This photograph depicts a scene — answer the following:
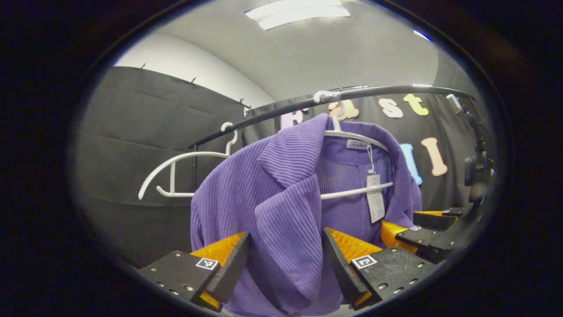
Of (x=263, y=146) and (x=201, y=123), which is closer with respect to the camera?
(x=263, y=146)

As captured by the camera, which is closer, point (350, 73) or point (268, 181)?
point (268, 181)

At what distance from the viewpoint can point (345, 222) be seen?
177 mm

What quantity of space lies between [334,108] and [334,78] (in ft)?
5.525

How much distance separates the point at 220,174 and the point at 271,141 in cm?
7.3

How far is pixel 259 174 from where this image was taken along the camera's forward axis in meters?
0.154

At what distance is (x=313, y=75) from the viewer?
2.027m

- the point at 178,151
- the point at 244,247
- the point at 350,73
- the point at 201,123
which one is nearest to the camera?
the point at 244,247

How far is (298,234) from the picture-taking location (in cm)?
10.9

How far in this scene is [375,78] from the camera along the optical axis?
1.667 meters

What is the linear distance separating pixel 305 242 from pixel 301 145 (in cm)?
11.0

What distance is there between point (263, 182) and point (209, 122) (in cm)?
107.6

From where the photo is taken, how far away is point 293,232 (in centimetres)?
11.1

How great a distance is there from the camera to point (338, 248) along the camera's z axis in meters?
0.089

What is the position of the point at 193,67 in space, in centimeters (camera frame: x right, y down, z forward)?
(-104.4, -124.9, 106.2)

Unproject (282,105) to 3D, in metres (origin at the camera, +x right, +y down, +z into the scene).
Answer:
(0.012, -0.561, 1.195)

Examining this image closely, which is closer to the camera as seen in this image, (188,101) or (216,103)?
(188,101)

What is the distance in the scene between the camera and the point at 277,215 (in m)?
0.119

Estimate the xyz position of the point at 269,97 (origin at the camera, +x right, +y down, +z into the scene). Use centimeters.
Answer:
(-22.4, -132.7, 242.4)

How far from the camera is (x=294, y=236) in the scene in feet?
0.359

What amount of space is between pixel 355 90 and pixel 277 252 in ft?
0.945

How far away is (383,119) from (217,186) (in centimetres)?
106.2

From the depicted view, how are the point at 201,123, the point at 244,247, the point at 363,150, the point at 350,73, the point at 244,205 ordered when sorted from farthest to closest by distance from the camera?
1. the point at 350,73
2. the point at 201,123
3. the point at 363,150
4. the point at 244,205
5. the point at 244,247
